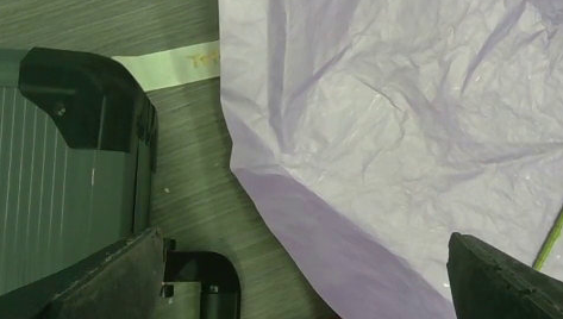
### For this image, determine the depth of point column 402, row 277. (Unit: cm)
33.4 centimeters

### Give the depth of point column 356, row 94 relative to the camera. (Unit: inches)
13.7 inches

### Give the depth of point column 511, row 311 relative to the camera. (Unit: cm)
9.8 centimeters

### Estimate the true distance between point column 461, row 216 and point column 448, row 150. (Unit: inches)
1.9 inches

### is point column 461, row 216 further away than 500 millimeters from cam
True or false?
false

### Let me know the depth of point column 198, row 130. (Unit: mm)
356 millimeters

